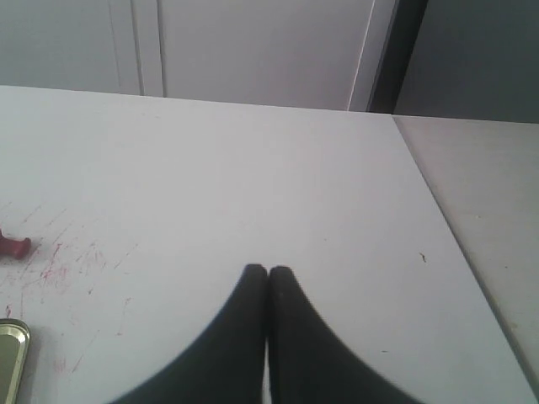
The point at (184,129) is 0 cm above the work surface.
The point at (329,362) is 28 cm above the work surface.
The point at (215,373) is 28 cm above the work surface.
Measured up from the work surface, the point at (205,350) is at 28 cm.
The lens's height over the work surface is 35 cm.
